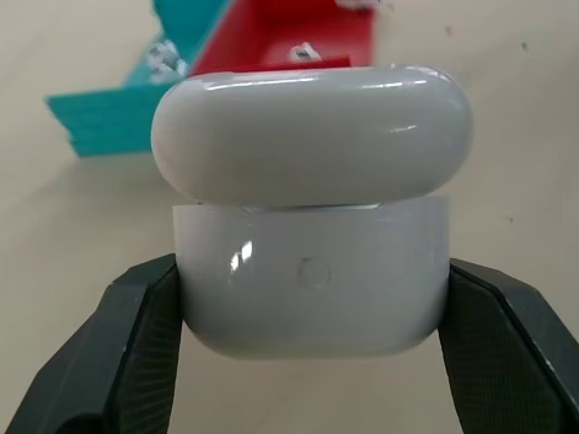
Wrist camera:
distance camera the case at pixel (314, 231)
(Unit: centimeters) Tell me briefly.
Maybe 8.2 centimeters.
Depth reading at the point at (376, 133), in centimeters? Tell me briefly.
7.7 centimeters.
Give the depth of the point at (159, 262) relative to the camera. (Unit: centimeters) Tell me briefly.
About 9.3 centimeters from the camera.
Depth of the point at (257, 127) from the viewer, in centimeters? Tell me briefly.
Estimated at 7.7 centimeters.
What's the distance from my viewpoint to the point at (349, 102), in centimeters? Tell me briefly.
Looks like 7.7 centimeters.
Straight-line distance, the point at (349, 102) to the point at (376, 133), in centimeters? Tell me briefly.
That's roughly 0.6 centimeters.
How far is it from the case at pixel (314, 231) over to the point at (137, 326), in centimeters? Tell me briefly.
approx 3.2 centimeters
